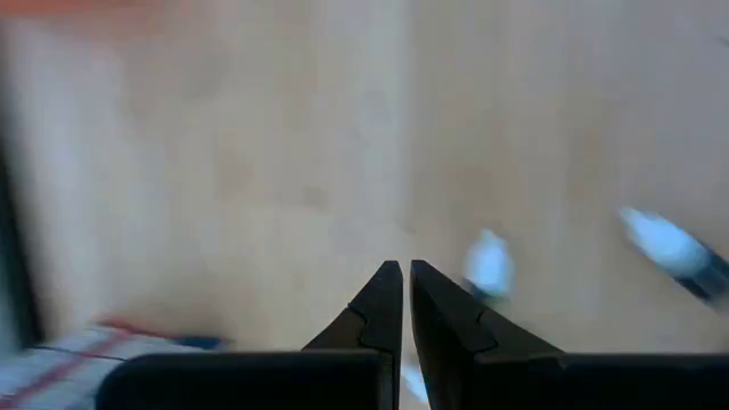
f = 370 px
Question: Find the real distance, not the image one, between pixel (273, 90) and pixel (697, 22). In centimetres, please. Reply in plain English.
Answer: The distance of pixel (273, 90) from pixel (697, 22) is about 19 cm.

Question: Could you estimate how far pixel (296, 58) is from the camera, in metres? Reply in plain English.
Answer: Looking through the camera, pixel (296, 58) is about 0.20 m away.

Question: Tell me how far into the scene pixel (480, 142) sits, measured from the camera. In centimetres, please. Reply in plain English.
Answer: Pixel (480, 142) appears at a camera distance of 18 cm.

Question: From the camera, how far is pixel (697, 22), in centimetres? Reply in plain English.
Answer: From the viewpoint of this photo, pixel (697, 22) is 15 cm away.

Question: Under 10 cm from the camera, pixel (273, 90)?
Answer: no

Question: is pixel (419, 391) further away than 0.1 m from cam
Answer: yes

